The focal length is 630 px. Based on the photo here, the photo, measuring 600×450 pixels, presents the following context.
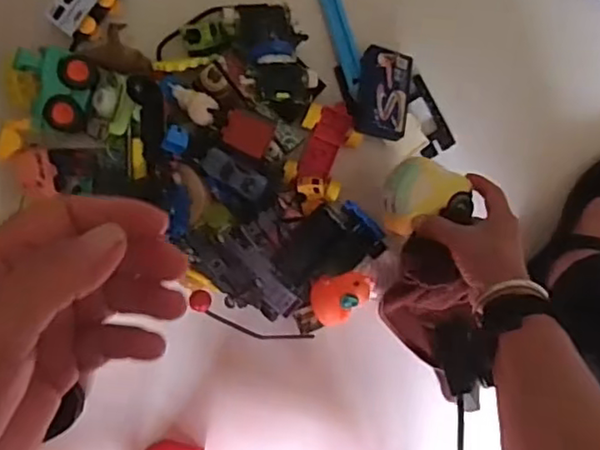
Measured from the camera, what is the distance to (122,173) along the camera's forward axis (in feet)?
2.16

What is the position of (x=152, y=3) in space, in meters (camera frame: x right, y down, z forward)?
(-0.155, -0.231, 0.665)

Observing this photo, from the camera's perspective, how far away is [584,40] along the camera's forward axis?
74.6 cm

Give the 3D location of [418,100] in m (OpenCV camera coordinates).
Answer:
(0.131, -0.138, 0.698)

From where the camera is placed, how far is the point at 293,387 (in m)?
0.71

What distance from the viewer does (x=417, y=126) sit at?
2.253ft

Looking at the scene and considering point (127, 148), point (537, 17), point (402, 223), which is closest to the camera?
point (402, 223)

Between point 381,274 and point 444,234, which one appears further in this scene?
point 381,274

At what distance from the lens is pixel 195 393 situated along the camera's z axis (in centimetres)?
70.5

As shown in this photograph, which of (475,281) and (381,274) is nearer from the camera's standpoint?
(475,281)

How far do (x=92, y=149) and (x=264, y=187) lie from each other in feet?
0.60

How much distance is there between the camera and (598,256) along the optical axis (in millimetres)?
633

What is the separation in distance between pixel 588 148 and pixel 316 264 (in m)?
0.35

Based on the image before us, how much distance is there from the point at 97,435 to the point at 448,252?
16.86 inches

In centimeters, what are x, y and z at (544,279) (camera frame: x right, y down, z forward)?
(26.0, 5.8, 66.6)

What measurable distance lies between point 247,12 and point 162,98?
123 millimetres

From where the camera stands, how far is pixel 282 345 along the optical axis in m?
0.71

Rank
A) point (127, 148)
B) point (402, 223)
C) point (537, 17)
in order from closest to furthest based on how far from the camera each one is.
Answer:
point (402, 223) < point (127, 148) < point (537, 17)

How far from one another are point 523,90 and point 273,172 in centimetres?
32.7

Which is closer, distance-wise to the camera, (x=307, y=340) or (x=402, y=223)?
(x=402, y=223)

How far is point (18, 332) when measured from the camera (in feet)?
0.65

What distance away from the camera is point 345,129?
674 millimetres

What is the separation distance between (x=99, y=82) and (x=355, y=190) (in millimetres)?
289
